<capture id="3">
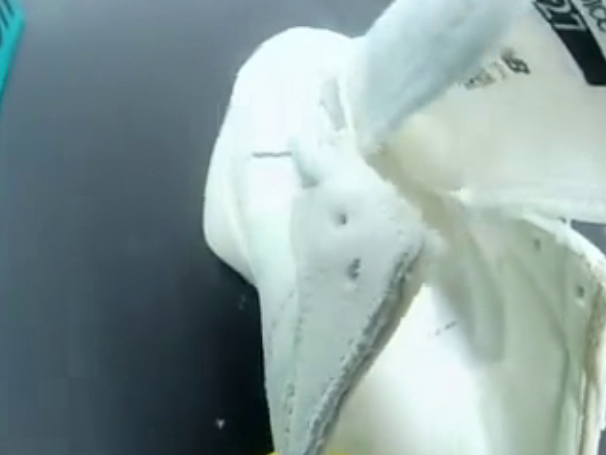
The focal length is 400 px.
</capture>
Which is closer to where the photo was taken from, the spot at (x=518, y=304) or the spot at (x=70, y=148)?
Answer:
Of the spot at (x=518, y=304) and the spot at (x=70, y=148), the lower depth value goes to the spot at (x=518, y=304).
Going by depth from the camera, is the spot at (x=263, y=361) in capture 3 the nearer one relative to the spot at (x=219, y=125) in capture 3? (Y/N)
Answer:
Y
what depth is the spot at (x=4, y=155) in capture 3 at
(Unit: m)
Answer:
By my estimate, the spot at (x=4, y=155) in capture 3 is 0.23 m from the camera.
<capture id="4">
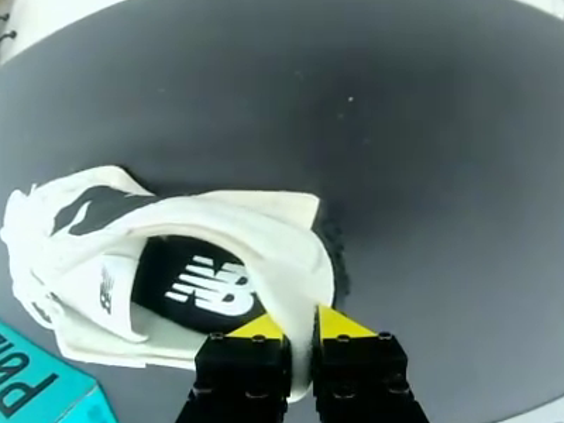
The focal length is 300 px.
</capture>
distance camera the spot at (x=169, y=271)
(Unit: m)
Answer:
Looking through the camera, the spot at (x=169, y=271) is about 0.16 m away.
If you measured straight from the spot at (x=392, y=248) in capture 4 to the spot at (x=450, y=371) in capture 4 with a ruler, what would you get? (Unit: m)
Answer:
Between the spot at (x=392, y=248) in capture 4 and the spot at (x=450, y=371) in capture 4, the distance is 0.12 m.
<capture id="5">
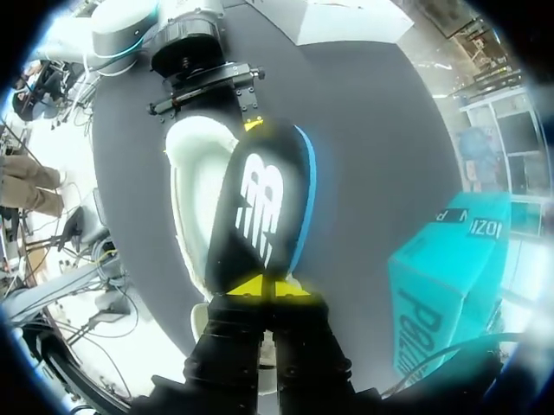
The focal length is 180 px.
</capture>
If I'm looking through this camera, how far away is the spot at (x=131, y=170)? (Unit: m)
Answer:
The camera depth at the spot at (x=131, y=170) is 0.21 m.
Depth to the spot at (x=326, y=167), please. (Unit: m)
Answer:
In this image, the depth of the spot at (x=326, y=167) is roughly 0.22 m.
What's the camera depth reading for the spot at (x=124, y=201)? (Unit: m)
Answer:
By my estimate, the spot at (x=124, y=201) is 0.21 m from the camera.
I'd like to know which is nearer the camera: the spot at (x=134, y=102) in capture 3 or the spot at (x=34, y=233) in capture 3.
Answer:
In the comparison between the spot at (x=134, y=102) in capture 3 and the spot at (x=34, y=233) in capture 3, the closer to the camera is the spot at (x=34, y=233) in capture 3.
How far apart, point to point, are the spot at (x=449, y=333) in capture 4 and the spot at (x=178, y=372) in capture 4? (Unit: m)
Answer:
The vector from the spot at (x=449, y=333) in capture 4 to the spot at (x=178, y=372) in capture 4 has a length of 0.23 m.
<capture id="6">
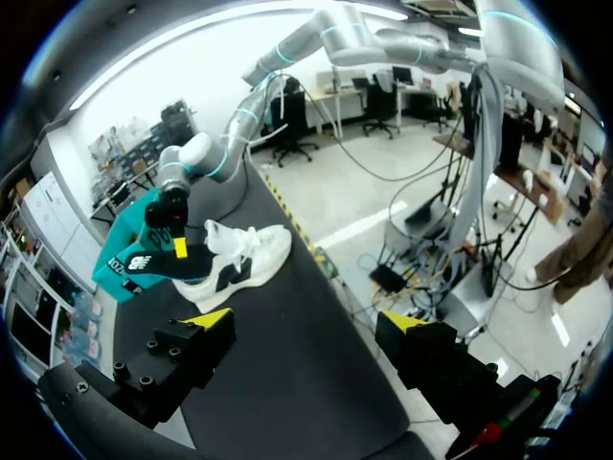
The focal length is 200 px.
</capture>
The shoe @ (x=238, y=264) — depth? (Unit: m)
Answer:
The depth of the shoe @ (x=238, y=264) is 0.41 m.
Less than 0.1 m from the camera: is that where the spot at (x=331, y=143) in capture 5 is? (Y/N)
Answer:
N
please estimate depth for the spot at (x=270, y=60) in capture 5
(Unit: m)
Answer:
From where the picture was taken, the spot at (x=270, y=60) in capture 5 is about 0.21 m away.
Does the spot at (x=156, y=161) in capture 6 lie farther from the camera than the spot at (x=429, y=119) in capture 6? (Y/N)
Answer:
N
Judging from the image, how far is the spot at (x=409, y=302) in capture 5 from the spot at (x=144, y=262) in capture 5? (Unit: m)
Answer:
The segment joining the spot at (x=409, y=302) in capture 5 and the spot at (x=144, y=262) in capture 5 has a length of 0.40 m.
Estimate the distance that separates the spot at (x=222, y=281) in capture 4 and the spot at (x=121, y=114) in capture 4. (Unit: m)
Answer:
The vector from the spot at (x=222, y=281) in capture 4 to the spot at (x=121, y=114) in capture 4 has a length of 0.16 m.
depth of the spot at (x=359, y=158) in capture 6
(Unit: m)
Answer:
From where the picture was taken, the spot at (x=359, y=158) in capture 6 is about 2.40 m away.
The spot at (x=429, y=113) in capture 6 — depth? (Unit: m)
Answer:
By my estimate, the spot at (x=429, y=113) in capture 6 is 2.96 m from the camera.
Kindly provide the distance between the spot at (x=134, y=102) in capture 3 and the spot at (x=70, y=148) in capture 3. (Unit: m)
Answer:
In the real scene, the spot at (x=134, y=102) in capture 3 and the spot at (x=70, y=148) in capture 3 are separated by 0.05 m, point to point.
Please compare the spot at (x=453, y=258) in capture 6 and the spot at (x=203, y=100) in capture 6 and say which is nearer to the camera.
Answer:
Weighing the spot at (x=453, y=258) in capture 6 against the spot at (x=203, y=100) in capture 6 for camera distance, the nearer is the spot at (x=453, y=258) in capture 6.
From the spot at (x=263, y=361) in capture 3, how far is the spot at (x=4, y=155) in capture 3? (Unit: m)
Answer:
The segment joining the spot at (x=263, y=361) in capture 3 and the spot at (x=4, y=155) in capture 3 has a length of 0.24 m.
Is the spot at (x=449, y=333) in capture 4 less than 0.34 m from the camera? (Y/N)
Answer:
Y
